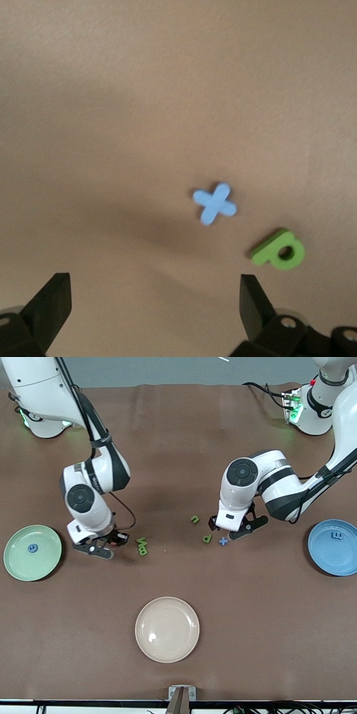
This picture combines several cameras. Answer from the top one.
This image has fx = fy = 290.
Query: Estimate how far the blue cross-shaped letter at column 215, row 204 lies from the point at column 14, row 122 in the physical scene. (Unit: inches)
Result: The Euclidean distance from the point at column 14, row 122 to the blue cross-shaped letter at column 215, row 204 measures 5.8 in.
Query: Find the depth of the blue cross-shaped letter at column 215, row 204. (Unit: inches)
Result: The z-distance from the camera to the blue cross-shaped letter at column 215, row 204 is 7.5 in.
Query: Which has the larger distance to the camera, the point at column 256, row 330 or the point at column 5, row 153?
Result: Seen from the camera, of the point at column 256, row 330 and the point at column 5, row 153 the further one is the point at column 5, row 153.
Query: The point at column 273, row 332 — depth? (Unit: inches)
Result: The distance from the camera to the point at column 273, row 332 is 3.9 in.
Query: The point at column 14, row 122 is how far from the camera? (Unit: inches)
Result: The range from the camera to the point at column 14, row 122 is 7.7 in.
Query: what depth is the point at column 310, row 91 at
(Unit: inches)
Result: The point at column 310, row 91 lies at roughly 7.2 in from the camera.
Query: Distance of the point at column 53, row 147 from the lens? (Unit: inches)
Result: The range from the camera to the point at column 53, row 147 is 7.8 in.
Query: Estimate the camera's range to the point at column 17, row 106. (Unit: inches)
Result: The estimated depth of the point at column 17, row 106 from the camera is 7.6 in.
